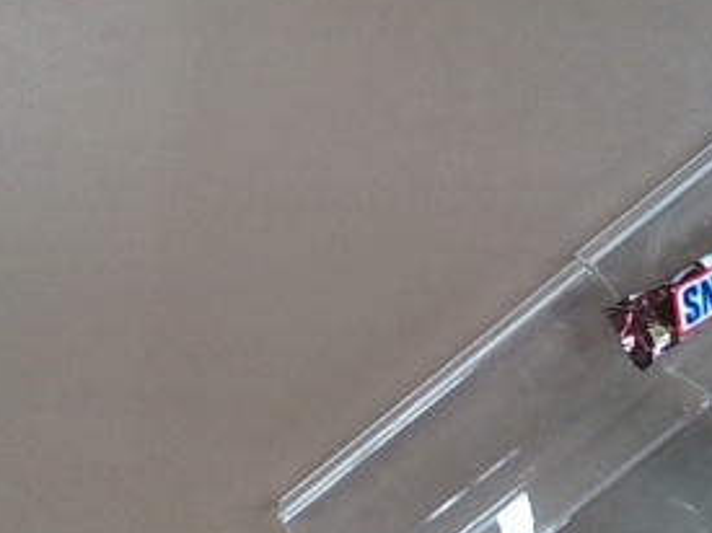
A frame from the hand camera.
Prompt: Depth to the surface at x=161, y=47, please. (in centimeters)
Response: Estimated at 58.7 cm.

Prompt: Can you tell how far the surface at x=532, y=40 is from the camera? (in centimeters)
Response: Somewhere near 59.3 cm.

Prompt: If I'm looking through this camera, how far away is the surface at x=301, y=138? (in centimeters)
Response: Its depth is about 59.4 cm.

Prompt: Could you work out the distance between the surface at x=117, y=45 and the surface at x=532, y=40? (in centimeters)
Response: It comes to 23.5 cm.

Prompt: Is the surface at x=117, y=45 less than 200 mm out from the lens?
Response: Nope.

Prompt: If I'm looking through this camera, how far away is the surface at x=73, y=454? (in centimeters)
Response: 60.6 cm, roughly.

